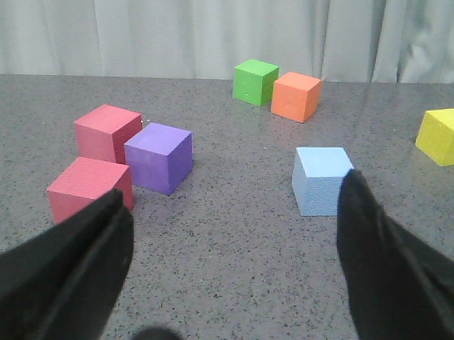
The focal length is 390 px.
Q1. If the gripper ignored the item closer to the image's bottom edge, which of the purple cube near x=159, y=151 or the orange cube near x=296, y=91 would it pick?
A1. the orange cube

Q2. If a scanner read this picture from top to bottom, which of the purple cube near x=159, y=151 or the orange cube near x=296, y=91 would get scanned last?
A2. the purple cube

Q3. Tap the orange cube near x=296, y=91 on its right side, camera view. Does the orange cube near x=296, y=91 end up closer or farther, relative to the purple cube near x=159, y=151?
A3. closer

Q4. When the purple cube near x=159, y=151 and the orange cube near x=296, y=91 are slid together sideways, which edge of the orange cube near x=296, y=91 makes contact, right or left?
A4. left

